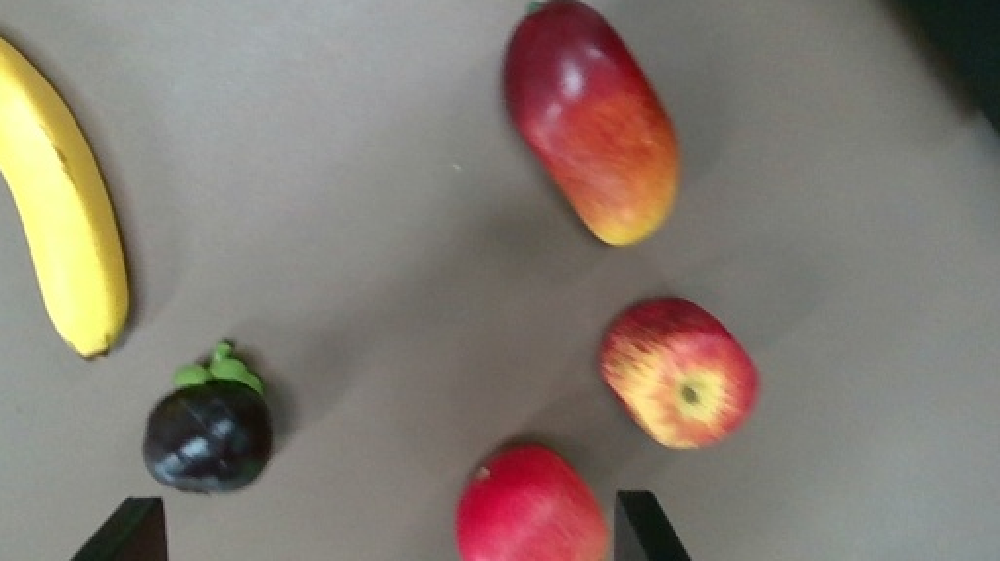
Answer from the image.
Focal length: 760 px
After flipping this image so top swaps with bottom, is the apple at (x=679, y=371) on the right or left?

right

If you covered the half of the photo that doesn't show the apple, which half would stay visible, left or right?

right

